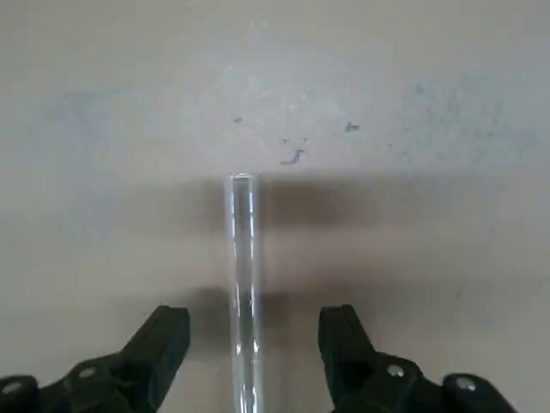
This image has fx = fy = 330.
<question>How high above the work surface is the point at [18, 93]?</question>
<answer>It's 0.000 metres up.</answer>
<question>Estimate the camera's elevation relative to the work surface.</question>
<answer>The camera is at 0.181 metres.</answer>
